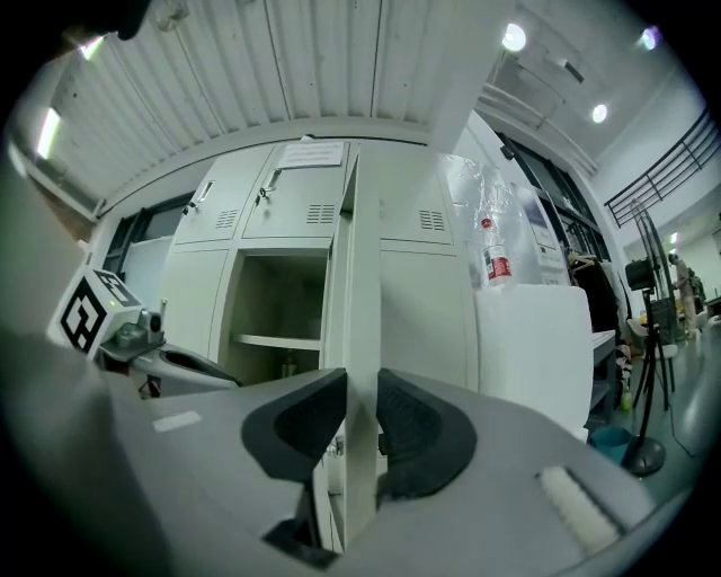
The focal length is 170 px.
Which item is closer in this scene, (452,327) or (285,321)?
(452,327)

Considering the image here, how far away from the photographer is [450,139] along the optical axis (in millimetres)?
1030

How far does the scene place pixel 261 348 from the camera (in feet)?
1.605

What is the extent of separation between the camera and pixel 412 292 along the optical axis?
36.0 centimetres

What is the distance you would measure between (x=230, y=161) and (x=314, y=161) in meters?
0.377

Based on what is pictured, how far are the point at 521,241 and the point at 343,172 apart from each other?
67.2 cm

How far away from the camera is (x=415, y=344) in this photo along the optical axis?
329 mm

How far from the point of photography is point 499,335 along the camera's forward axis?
29.8 centimetres

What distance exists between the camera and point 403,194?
438mm

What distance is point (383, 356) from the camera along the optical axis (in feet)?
1.050

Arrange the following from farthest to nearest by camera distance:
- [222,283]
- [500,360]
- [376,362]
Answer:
[222,283]
[500,360]
[376,362]

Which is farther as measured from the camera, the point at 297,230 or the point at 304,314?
the point at 304,314

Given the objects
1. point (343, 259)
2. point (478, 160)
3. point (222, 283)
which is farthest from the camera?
point (478, 160)

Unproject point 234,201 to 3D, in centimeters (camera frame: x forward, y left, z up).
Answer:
(41.3, 39.4, 25.9)

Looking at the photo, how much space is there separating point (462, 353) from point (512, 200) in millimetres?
732

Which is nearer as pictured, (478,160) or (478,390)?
(478,390)

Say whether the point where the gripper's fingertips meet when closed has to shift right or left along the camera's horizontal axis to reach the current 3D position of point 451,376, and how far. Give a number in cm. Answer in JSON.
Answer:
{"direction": "right", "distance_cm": 19.0}

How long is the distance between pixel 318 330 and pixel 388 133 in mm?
1543

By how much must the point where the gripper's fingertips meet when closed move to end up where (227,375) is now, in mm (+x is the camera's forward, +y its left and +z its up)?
(23, 128, -35)

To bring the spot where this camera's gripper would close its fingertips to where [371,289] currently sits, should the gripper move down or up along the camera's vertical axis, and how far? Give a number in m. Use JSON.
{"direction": "up", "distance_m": 0.051}

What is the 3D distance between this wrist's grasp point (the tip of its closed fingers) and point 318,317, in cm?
64.9

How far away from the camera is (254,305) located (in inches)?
18.10

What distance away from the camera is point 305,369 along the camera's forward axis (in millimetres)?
655

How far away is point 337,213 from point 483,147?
206.7 cm

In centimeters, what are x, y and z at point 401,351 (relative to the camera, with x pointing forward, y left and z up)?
(32.4, -7.5, -13.0)

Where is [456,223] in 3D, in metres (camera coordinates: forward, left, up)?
(0.423, -0.256, 0.173)

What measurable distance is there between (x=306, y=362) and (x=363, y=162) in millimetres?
725
